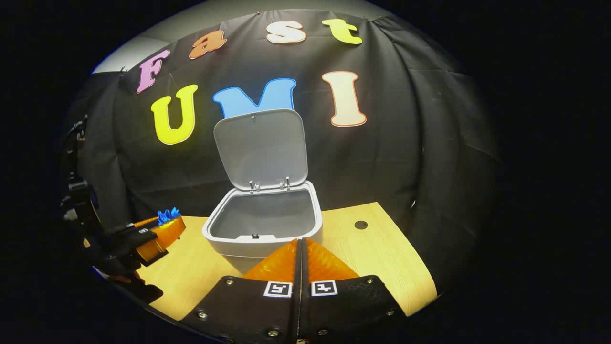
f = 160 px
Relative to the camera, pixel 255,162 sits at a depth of 0.338 m.
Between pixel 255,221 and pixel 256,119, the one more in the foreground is pixel 256,119.
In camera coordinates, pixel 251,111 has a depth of 0.536 m.
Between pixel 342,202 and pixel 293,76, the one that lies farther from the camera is pixel 342,202.
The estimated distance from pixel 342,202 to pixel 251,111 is 0.631 m.
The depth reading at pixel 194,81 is 0.415 m.
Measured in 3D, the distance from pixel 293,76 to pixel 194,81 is 0.453 m.
